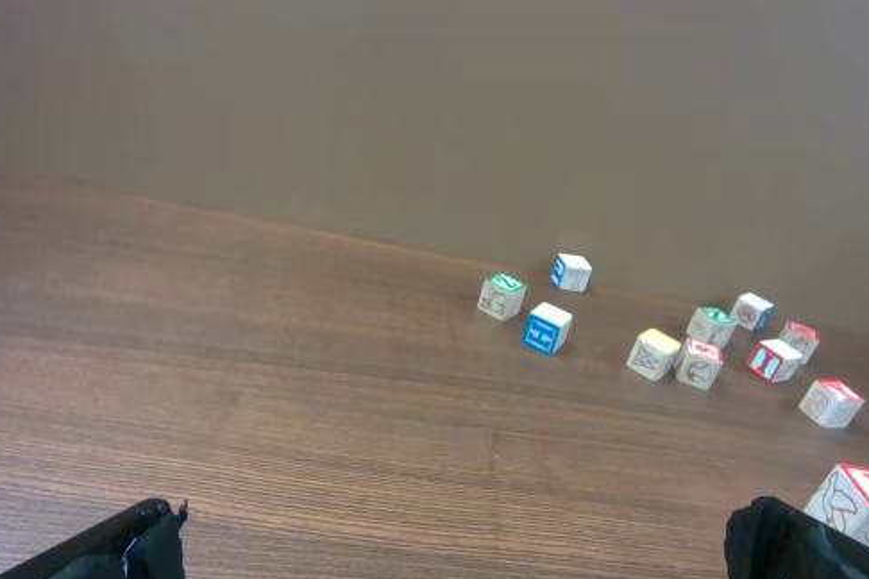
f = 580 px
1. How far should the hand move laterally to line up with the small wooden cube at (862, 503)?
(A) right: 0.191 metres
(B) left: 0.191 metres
A
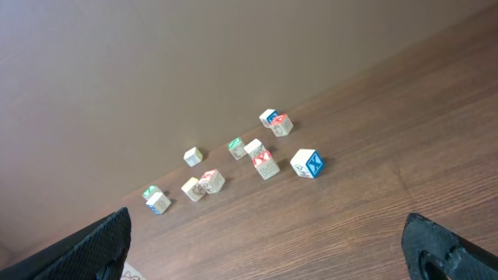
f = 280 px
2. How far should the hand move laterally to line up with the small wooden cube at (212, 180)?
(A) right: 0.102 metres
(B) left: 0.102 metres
B
